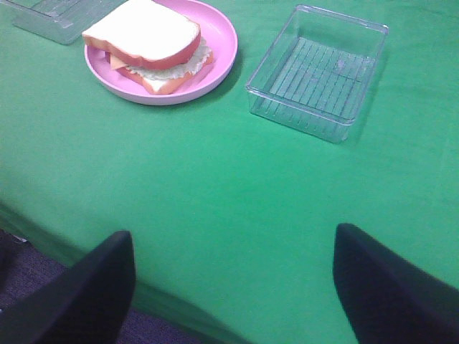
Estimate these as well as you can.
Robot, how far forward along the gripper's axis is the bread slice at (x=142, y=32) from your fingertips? 39.9cm.
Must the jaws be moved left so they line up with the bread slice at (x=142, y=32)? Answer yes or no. Yes
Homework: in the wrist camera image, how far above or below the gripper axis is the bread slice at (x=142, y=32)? Estimate: 5.9cm up.
